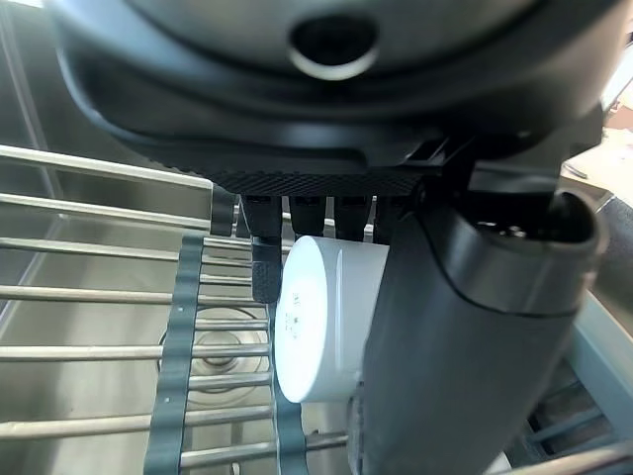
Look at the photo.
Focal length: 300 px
What is the depth separation between the surface at (309,62) and the surface at (292,361), the farther of the two in cm? Reply in plain English. Answer: The camera's distance to the surface at (292,361) is greater than its distance to the surface at (309,62) by 6.7 centimetres.
Depth estimate for the surface at (600,57), please. I need it in cm. Reply in plain English. Answer: Relative to the camera, the surface at (600,57) sits at a depth of 4.2 centimetres.
Quick one: depth of the surface at (478,98) in cm? Reply in plain English. Answer: From the lens, the surface at (478,98) is about 4.7 centimetres away.
Depth estimate for the surface at (348,323), please. I need it in cm. Reply in plain English. Answer: The distance from the camera to the surface at (348,323) is 9.5 centimetres.
What distance is the surface at (187,158) from the camera at in cm? Reply in plain English. Answer: The distance between the lens and the surface at (187,158) is 6.3 centimetres.
